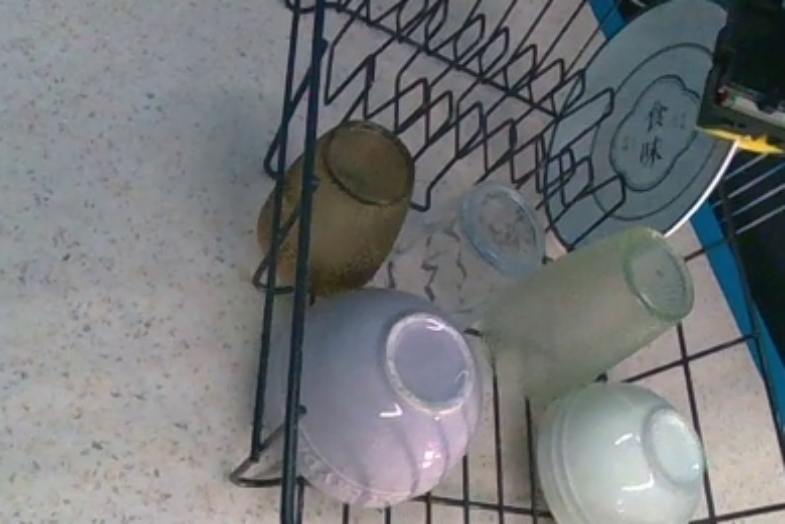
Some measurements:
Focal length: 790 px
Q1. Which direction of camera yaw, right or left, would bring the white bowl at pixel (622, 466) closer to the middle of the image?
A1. right

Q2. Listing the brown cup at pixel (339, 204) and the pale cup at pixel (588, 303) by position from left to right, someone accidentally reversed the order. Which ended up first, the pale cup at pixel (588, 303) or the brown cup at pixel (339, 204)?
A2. the pale cup

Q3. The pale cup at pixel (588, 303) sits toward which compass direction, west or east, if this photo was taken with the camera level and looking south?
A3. west

